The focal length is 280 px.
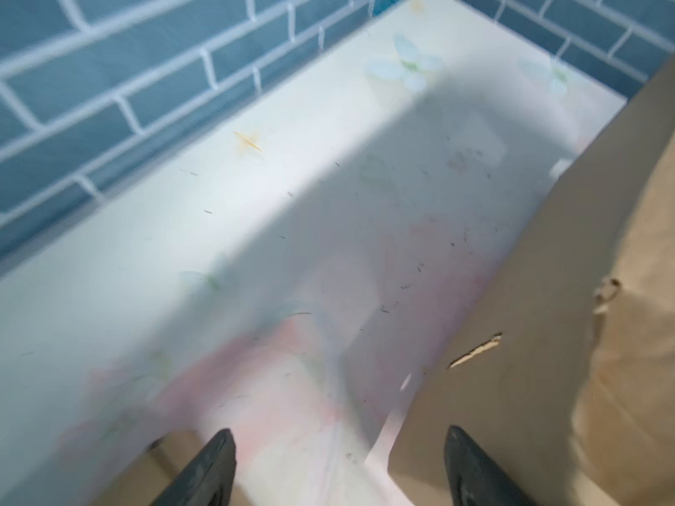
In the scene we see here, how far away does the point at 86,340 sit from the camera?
0.205 metres

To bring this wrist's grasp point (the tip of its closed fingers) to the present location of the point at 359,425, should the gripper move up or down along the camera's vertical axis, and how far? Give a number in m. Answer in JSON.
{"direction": "down", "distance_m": 0.062}

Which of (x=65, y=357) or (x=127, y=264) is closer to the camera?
(x=65, y=357)

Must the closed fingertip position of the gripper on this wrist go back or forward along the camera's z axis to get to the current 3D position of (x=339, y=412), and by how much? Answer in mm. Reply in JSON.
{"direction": "forward", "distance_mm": 115}

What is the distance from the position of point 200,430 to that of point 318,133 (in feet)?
0.944

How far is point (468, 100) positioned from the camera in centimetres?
39.5

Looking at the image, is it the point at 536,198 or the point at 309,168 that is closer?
the point at 309,168

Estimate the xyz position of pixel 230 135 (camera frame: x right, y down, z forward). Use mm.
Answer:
(-114, -115, 311)

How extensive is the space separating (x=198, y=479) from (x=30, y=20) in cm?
27.3

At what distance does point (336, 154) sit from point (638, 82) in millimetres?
542

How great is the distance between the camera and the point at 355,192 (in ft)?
0.985

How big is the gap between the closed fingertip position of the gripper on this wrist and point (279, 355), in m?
0.137

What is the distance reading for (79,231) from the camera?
24.1 centimetres

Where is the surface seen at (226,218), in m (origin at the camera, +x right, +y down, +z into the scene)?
(-0.103, -0.028, 0.266)

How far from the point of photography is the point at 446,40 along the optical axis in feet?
1.483

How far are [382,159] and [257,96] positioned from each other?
16.6cm

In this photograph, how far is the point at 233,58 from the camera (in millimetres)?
325

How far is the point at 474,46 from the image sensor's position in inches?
17.98

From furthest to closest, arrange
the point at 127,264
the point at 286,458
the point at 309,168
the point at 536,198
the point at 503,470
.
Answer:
the point at 536,198, the point at 309,168, the point at 127,264, the point at 286,458, the point at 503,470

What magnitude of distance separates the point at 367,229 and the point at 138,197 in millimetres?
214

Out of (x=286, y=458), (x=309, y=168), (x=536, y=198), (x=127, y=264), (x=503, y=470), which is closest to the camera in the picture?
(x=503, y=470)

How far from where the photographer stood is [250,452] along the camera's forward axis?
0.186 m

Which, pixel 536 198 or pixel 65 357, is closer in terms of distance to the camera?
pixel 65 357

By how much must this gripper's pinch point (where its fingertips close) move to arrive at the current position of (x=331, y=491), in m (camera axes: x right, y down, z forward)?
(-0.003, 0.094, 0.092)

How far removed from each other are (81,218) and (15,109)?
0.082m

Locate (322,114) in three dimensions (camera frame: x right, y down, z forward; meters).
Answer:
(-0.018, -0.149, 0.345)

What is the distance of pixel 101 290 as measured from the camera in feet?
0.729
